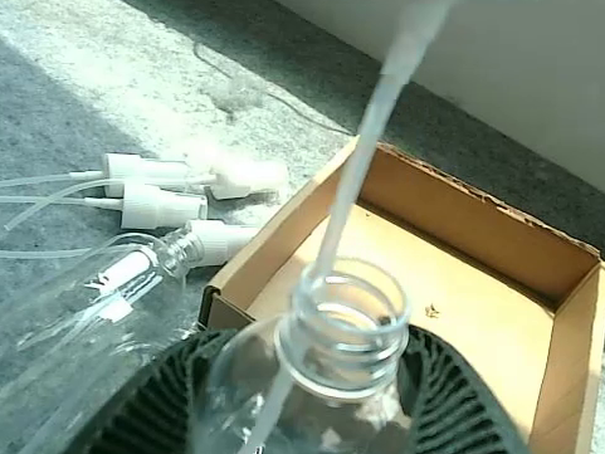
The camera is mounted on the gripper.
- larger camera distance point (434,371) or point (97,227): Point (97,227)
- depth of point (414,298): 11.7 in
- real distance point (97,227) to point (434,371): 8.6 in
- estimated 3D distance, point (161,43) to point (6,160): 6.7 in
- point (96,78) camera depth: 14.8 in
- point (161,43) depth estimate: 16.9 in
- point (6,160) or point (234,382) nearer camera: Point (234,382)
